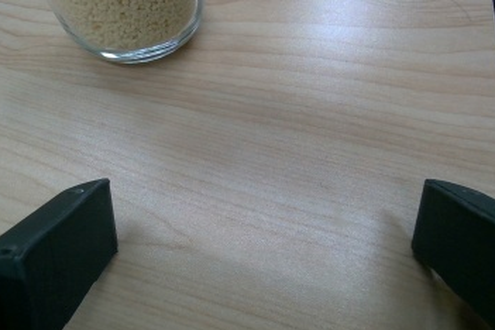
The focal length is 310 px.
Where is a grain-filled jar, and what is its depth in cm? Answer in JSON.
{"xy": [126, 24], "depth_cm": 10.7}
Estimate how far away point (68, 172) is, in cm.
10.8
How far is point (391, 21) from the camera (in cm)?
14.3
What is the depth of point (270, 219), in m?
0.100
